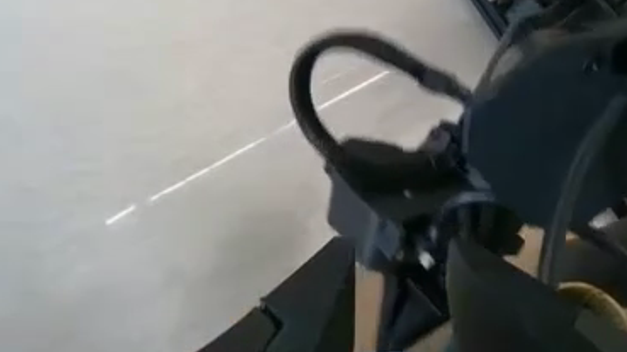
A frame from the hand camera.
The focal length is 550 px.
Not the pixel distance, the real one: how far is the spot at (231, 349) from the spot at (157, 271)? 37.1 centimetres.
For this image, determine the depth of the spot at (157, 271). 41.6 centimetres.
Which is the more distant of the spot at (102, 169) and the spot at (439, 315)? The spot at (102, 169).
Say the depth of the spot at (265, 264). 45.0 centimetres.
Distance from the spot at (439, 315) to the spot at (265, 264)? 18.6 centimetres.
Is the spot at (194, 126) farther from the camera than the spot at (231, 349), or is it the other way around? The spot at (194, 126).
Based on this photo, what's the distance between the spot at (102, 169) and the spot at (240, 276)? 13.2 centimetres.
